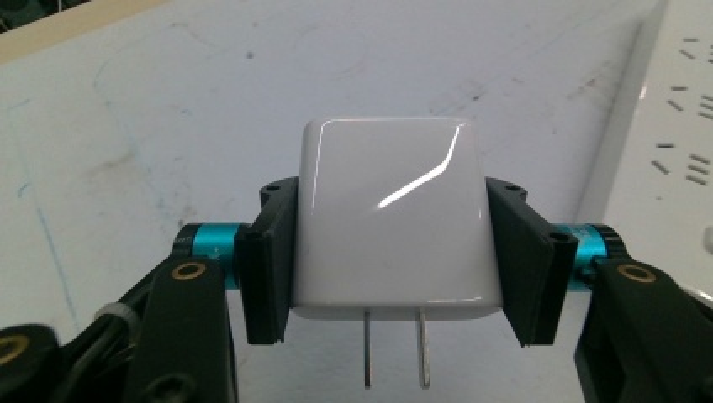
Q1. How wide is the white plug adapter near x=394, y=251 from the gripper's point of view?
1: 19.3 cm
2: 2.6 cm
3: 9.9 cm
4: 5.1 cm
A1. 4

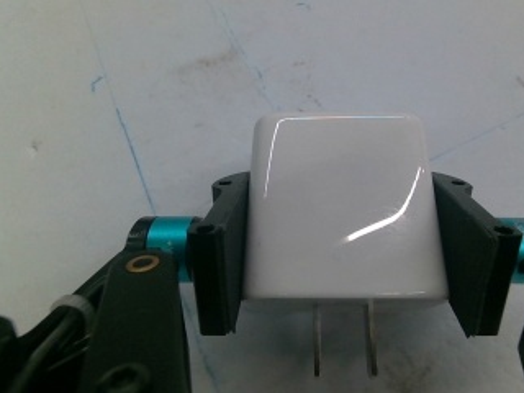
Q2. How wide is the glossy white plug adapter from the gripper's point of view?
1: 4.2 cm
2: 8.3 cm
3: 16.4 cm
4: 32.5 cm
A2. 1

